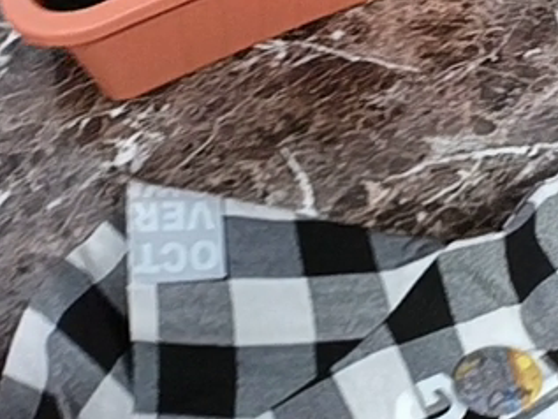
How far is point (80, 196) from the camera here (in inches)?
13.93

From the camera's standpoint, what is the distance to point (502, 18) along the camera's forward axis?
0.403 m

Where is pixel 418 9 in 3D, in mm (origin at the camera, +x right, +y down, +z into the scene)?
(97, -144, 409)

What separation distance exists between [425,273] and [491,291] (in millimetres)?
35

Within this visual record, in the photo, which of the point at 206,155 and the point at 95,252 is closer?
the point at 95,252

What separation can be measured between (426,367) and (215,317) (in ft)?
0.347

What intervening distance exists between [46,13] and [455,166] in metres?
0.243

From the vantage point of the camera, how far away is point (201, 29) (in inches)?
13.33

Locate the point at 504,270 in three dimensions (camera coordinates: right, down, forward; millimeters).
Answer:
(111, 30, 284)

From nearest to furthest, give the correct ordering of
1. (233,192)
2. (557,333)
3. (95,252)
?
1. (557,333)
2. (95,252)
3. (233,192)

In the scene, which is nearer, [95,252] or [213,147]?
[95,252]

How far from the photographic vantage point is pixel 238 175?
13.89 inches

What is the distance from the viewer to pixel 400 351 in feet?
0.920

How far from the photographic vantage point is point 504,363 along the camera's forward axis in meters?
0.273

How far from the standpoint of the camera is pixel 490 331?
0.286 m

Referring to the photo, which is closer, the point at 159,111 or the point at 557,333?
the point at 557,333

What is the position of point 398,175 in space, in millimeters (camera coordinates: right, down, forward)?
(69, -20, 346)

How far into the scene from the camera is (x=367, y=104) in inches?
14.62

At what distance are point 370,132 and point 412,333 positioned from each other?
0.131 meters

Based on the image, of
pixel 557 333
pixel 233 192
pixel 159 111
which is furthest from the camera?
pixel 159 111

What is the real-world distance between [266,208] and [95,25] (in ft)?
0.428

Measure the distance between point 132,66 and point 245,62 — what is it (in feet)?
0.277

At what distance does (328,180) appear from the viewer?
34.7cm
